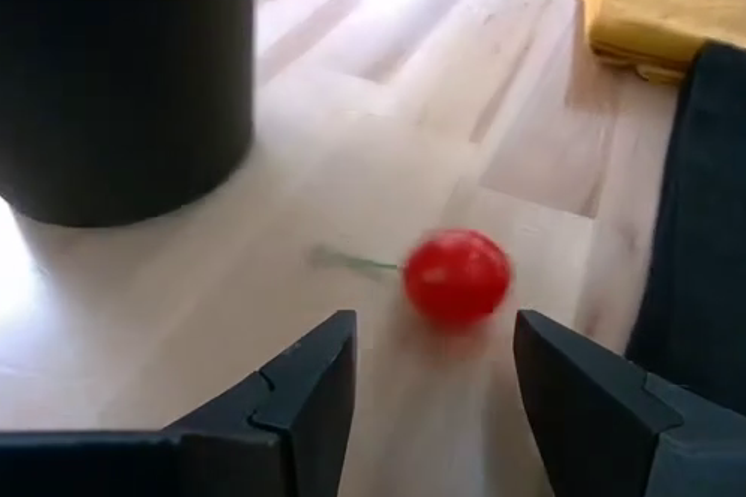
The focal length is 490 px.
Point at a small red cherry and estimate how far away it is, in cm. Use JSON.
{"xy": [456, 277], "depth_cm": 10.8}
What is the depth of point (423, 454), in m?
0.099
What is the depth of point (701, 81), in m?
0.182
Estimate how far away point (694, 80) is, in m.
0.183
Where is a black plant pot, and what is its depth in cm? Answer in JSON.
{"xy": [83, 99], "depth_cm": 10.4}
